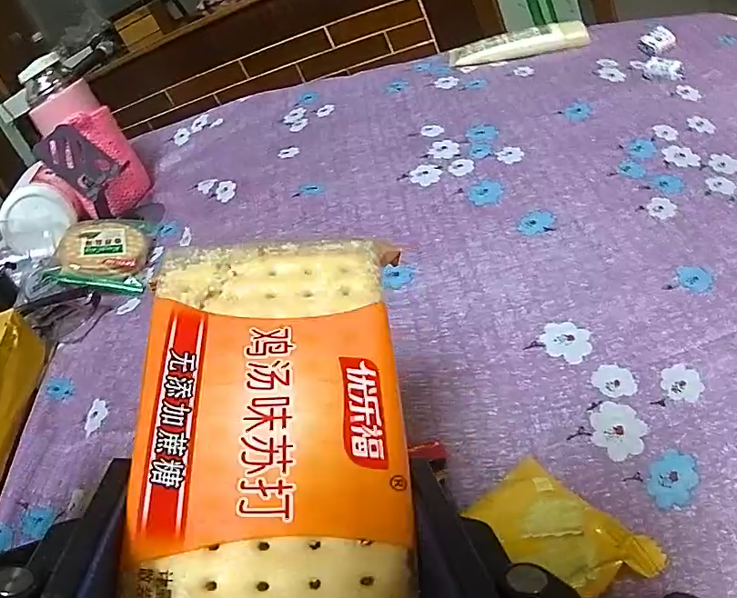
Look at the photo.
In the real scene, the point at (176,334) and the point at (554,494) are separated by 13.2cm, point to point.
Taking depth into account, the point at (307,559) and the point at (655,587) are 13.3cm apart.
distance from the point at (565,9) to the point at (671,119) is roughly 99.4cm
